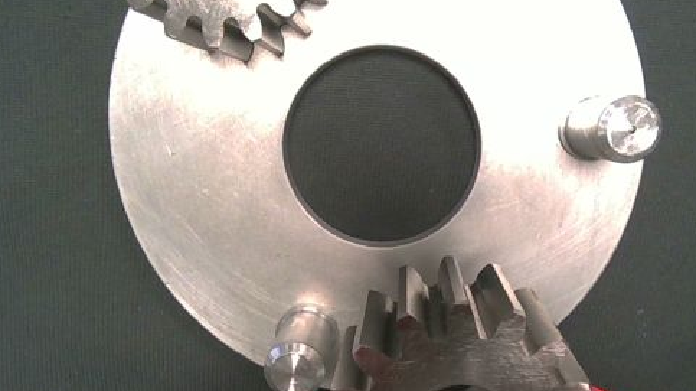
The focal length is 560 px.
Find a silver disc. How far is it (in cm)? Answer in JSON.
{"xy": [509, 5], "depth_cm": 13.3}
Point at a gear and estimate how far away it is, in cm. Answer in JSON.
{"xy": [464, 355], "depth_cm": 8.1}
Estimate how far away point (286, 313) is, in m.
0.153
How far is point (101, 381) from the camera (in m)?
0.163
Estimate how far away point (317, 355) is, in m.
0.131
